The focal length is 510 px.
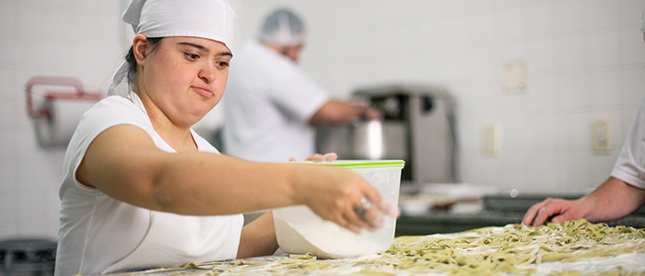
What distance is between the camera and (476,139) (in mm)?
2658

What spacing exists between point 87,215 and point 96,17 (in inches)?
120

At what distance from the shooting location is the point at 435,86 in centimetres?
269

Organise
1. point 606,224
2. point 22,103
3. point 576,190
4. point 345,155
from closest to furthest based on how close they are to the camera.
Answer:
point 606,224 < point 576,190 < point 345,155 < point 22,103

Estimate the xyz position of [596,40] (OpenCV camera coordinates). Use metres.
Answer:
(1.23, -0.44, 2.28)

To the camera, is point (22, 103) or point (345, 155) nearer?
point (345, 155)

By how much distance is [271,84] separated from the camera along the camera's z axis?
2262 mm

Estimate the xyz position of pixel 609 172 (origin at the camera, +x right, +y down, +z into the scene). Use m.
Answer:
(1.26, 0.15, 2.24)

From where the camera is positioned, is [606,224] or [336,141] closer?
[606,224]

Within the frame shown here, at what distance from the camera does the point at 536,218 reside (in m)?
1.15

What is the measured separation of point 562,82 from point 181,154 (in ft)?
7.21

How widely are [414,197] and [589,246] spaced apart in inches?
54.2

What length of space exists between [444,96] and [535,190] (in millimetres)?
717

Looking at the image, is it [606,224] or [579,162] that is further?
[579,162]

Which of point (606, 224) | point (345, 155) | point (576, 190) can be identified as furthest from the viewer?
point (345, 155)

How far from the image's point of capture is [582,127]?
2328mm

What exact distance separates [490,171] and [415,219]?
0.86 meters

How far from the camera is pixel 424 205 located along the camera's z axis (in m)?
1.97

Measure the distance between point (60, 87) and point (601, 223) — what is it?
3.14 metres

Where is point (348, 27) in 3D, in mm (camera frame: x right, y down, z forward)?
(169, -713, 3273)

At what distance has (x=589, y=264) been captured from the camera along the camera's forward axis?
720mm

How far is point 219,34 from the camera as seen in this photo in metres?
0.96

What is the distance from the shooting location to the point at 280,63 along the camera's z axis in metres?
2.29
